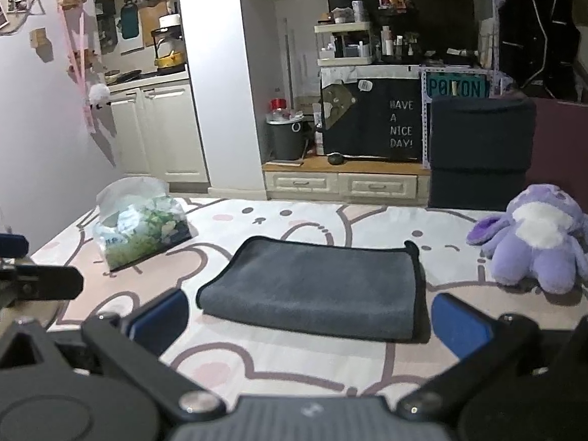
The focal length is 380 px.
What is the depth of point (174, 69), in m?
2.370
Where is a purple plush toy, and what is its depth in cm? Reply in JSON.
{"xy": [532, 239], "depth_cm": 47.4}
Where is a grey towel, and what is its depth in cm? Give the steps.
Pixel: (281, 284)
Edges: (206, 284), (423, 292)
Size in the image = sqrt((423 - 206)^2 + (292 - 284)^2) = 217 px
Actual size ≈ 30.8 cm
Depth = focal length * actual size / size in the image = 380 * 30.8 / 217 = 53.9 cm
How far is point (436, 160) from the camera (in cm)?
125.2
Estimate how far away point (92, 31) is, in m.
1.075
